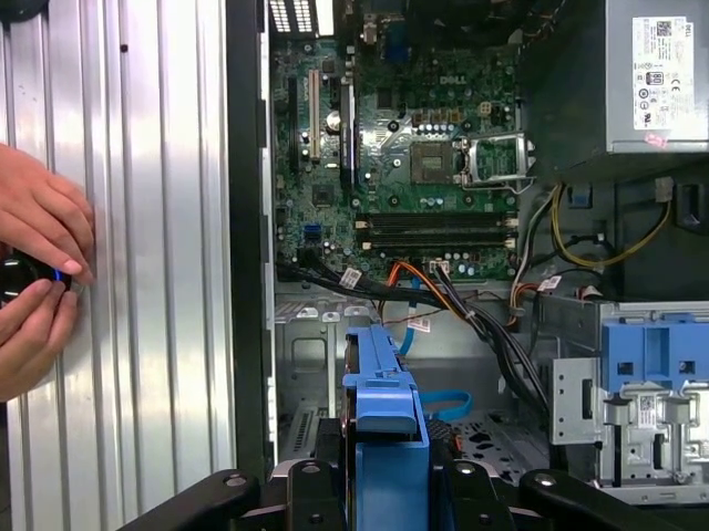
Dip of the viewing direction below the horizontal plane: 89 deg
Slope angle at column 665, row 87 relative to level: 1 deg
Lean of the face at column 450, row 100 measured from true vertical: 89 deg
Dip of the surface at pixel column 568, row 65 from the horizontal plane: 90 deg
